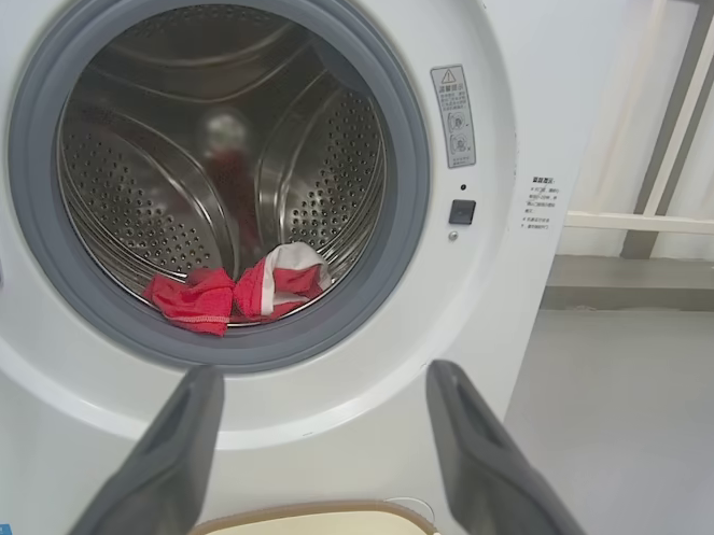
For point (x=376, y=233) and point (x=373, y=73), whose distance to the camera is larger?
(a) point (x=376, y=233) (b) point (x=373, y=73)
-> a
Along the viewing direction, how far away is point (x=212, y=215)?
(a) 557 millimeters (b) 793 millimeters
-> b
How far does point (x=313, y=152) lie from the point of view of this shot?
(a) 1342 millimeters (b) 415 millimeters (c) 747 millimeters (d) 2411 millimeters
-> c
